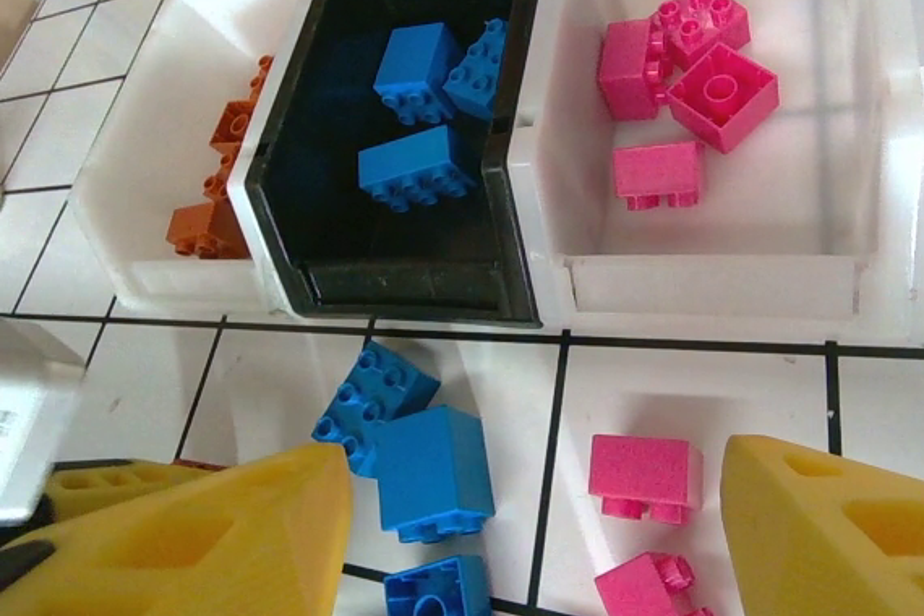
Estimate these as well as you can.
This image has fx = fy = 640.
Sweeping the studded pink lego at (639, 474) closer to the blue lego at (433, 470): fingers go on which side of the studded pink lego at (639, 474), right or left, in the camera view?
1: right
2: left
1: right
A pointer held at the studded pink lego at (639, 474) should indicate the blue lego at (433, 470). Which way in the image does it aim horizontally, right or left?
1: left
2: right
1: left
